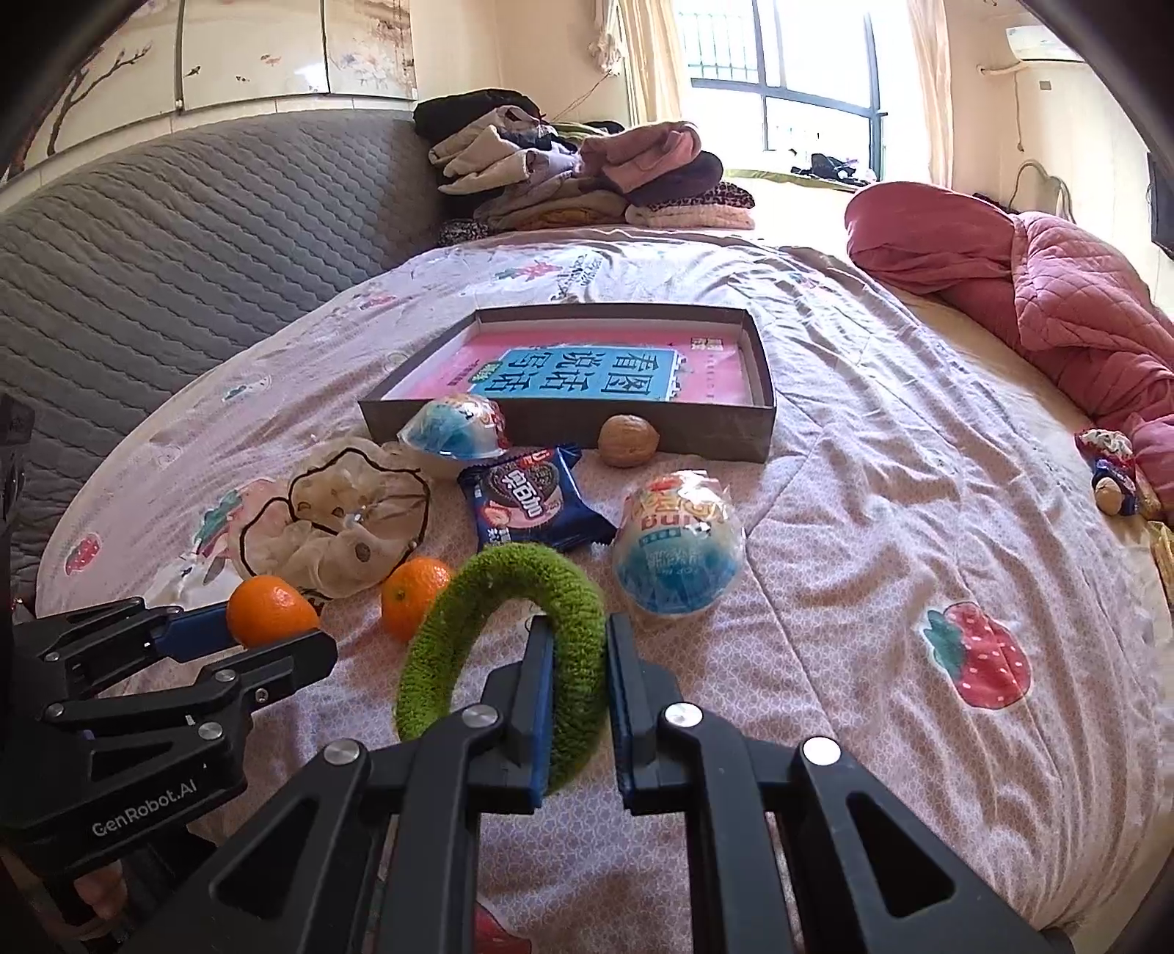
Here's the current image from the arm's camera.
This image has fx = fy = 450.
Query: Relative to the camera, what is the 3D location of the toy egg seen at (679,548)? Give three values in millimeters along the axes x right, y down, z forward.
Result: (35, 13, 159)
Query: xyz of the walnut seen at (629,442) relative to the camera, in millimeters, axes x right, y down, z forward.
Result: (27, -41, 253)
